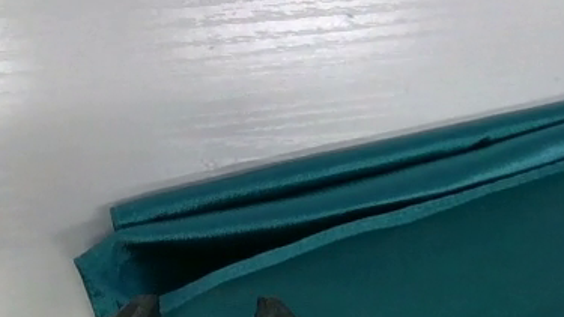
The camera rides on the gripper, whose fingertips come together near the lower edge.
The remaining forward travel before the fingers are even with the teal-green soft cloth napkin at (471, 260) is 6.4 centimetres.
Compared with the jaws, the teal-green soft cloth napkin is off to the right.
